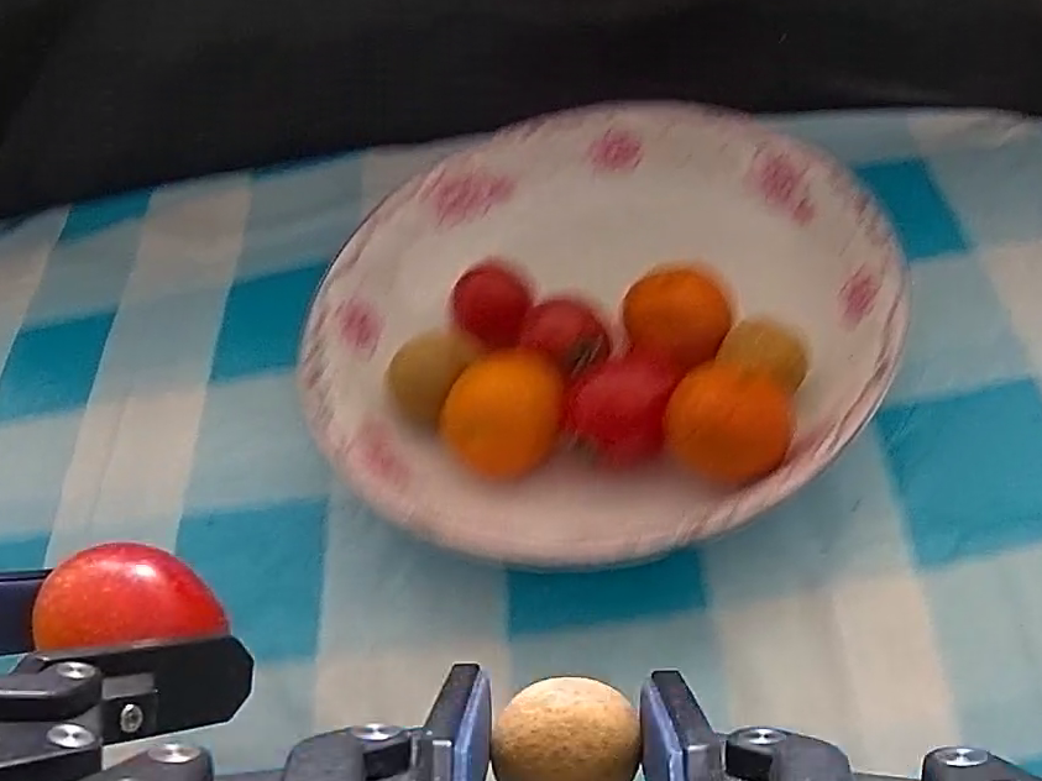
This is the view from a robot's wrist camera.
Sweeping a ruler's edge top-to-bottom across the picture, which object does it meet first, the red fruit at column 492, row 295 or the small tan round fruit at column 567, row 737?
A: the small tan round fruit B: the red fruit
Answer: B
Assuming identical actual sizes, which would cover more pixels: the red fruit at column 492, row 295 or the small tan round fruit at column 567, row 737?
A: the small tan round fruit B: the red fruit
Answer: A
